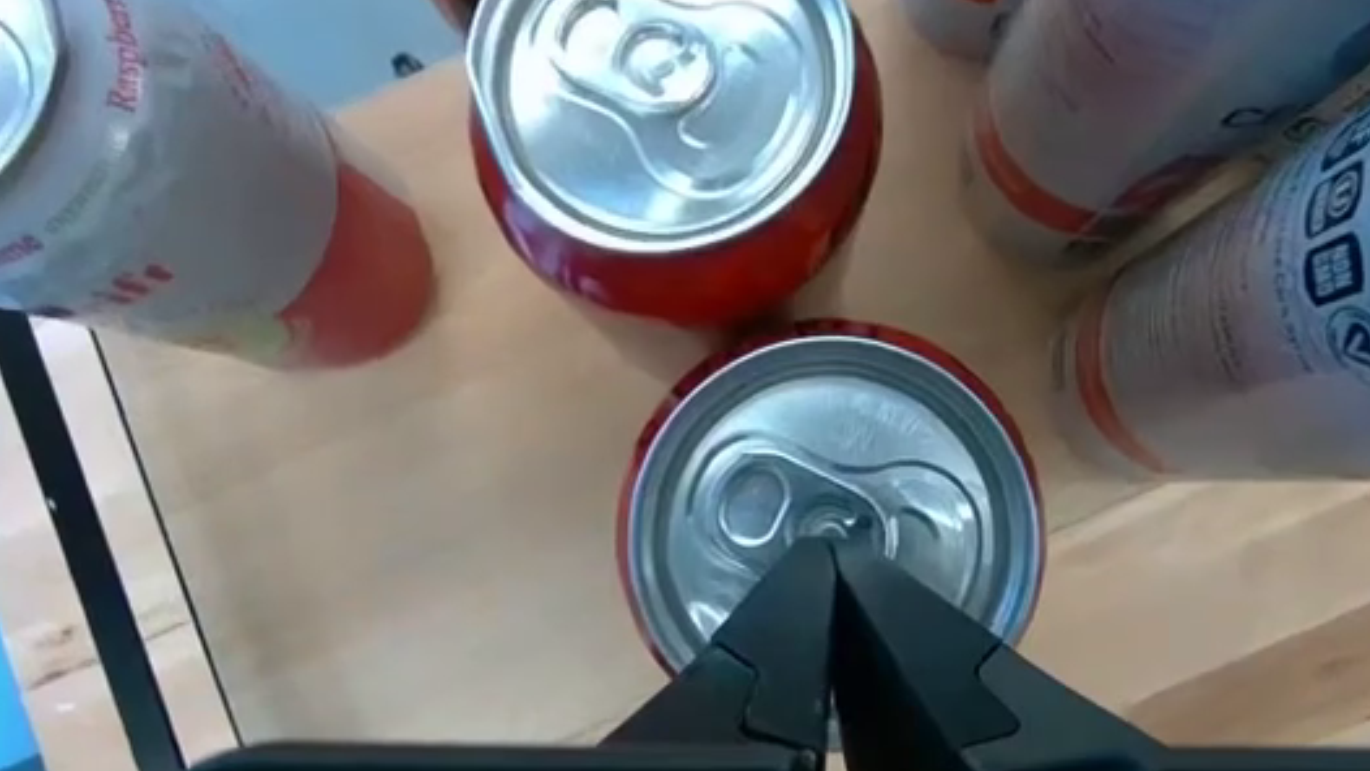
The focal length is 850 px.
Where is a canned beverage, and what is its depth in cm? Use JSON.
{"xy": [154, 207], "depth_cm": 14.0}
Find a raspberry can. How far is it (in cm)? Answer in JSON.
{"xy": [1165, 56], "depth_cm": 12.6}
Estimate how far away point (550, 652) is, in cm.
23.5
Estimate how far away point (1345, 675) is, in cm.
36.3
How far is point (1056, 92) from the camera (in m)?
0.156
